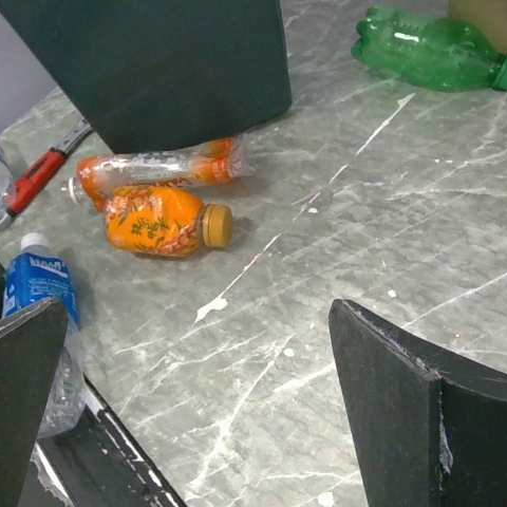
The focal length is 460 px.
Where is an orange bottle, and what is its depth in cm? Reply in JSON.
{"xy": [162, 222], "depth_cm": 42.4}
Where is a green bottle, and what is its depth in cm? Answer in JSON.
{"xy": [432, 48], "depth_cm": 44.3}
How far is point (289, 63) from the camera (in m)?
0.571
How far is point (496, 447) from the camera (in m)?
0.061
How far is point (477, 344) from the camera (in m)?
0.324
